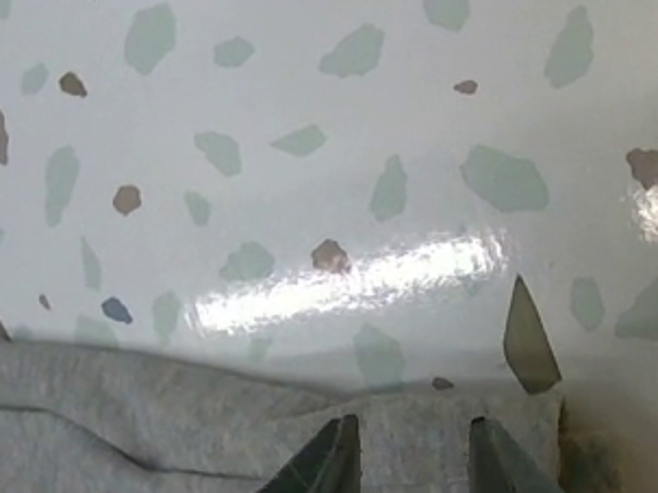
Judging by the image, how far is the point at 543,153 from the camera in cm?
18.0

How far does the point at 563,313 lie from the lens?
7.09 inches

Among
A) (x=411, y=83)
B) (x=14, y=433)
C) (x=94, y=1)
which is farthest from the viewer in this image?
(x=14, y=433)

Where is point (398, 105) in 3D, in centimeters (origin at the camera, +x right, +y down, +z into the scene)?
(1.6, -3.2, 19.7)

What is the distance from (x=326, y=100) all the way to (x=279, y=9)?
2.5 centimetres

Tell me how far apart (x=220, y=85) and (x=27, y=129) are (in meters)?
0.070

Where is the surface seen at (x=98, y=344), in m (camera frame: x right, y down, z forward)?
(-0.066, 0.029, 0.253)

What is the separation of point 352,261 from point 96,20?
3.88 inches

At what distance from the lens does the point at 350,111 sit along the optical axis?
20.3 centimetres

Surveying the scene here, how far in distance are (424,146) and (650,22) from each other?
0.054 metres

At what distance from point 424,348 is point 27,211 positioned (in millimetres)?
132

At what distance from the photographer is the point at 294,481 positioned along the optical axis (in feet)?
0.354

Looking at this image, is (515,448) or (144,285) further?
(144,285)

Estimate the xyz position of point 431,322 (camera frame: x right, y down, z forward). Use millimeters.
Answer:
(24, 18, 197)

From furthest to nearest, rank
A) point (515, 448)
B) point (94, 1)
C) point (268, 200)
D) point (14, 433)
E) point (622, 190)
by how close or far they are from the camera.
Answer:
1. point (14, 433)
2. point (94, 1)
3. point (268, 200)
4. point (622, 190)
5. point (515, 448)

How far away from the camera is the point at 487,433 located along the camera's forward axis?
0.424 ft

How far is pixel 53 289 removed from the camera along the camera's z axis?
0.853 ft

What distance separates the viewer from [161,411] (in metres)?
0.230

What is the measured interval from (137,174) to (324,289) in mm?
64

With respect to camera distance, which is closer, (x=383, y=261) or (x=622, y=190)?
(x=622, y=190)

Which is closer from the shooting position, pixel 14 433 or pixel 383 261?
pixel 383 261

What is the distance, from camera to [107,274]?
0.815ft

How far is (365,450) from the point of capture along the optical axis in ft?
0.630
